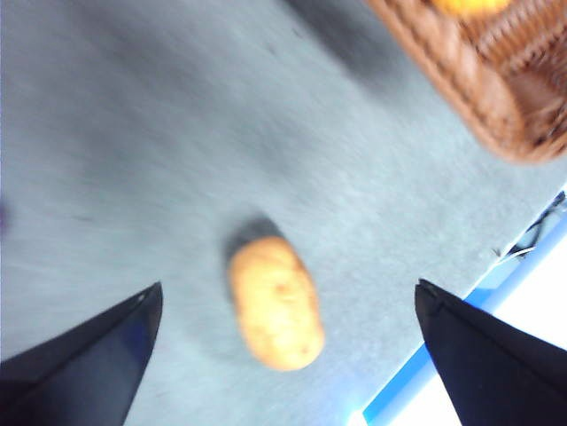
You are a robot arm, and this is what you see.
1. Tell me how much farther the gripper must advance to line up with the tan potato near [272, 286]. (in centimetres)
About 12.2 centimetres along the axis.
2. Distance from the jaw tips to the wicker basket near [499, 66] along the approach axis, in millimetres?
About 161 millimetres, forward only.
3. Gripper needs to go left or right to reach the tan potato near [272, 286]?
I'd say left.
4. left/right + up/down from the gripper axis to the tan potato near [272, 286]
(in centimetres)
The gripper should go 1.2 centimetres left and 6.9 centimetres down.
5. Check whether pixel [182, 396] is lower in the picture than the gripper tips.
Yes.
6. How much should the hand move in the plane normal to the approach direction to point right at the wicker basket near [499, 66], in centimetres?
Move 13.4 centimetres right and 6.9 centimetres up.
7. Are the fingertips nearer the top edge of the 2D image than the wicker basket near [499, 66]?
No.
